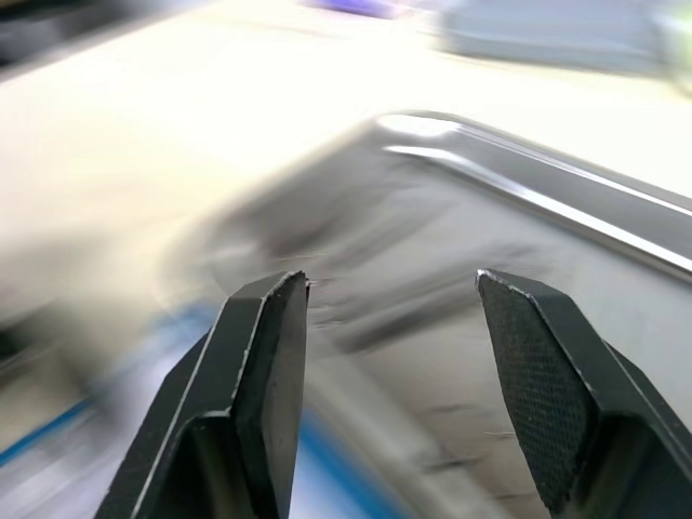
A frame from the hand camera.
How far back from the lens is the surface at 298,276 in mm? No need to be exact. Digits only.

90

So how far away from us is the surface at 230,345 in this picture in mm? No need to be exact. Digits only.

63

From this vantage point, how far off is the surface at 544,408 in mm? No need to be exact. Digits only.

67

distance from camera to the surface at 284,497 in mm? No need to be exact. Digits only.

65

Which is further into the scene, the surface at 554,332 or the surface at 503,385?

surface at 503,385

